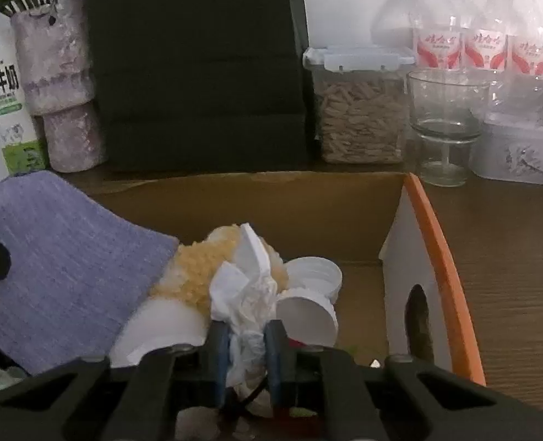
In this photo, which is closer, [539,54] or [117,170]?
[539,54]

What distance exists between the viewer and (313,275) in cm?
25.3

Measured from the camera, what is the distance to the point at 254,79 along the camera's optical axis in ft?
1.379

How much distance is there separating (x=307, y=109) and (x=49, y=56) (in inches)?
13.16

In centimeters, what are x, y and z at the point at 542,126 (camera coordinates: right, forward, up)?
(29.8, 36.8, 10.3)

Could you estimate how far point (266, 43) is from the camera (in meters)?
0.397

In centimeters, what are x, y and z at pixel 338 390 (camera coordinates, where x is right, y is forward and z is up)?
(1.3, 7.5, -3.3)

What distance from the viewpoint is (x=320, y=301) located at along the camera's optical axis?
0.664 feet

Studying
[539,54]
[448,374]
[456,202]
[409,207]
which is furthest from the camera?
[539,54]

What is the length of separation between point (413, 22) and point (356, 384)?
47.7 cm

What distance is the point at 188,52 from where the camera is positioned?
421mm

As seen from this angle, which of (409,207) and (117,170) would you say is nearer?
(409,207)

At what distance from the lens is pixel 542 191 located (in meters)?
0.370

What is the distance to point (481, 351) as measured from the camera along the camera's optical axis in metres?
0.209

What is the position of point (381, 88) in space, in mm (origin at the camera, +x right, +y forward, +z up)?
(118, 408, 140)

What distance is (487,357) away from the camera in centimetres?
20.5

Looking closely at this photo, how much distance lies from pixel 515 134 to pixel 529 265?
0.171 metres

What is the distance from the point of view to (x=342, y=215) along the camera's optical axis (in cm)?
27.3

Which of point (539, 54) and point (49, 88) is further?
point (49, 88)

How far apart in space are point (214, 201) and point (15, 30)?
41.6cm

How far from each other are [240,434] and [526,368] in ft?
0.538

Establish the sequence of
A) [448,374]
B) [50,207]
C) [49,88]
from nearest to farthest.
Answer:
[448,374] < [50,207] < [49,88]

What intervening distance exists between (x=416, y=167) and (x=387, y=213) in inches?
7.38
